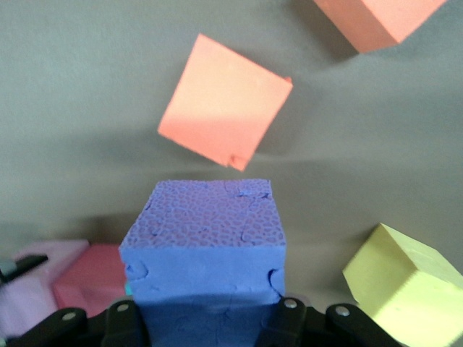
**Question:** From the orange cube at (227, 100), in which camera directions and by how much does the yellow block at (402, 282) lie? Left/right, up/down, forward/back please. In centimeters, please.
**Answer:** right by 11.8cm, then down by 11.6cm, then forward by 2.6cm

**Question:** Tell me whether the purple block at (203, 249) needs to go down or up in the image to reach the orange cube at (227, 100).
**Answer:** up

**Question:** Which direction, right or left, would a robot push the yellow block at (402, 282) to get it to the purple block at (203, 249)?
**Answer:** left

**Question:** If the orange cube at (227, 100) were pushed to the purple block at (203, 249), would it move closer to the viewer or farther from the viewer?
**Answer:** closer

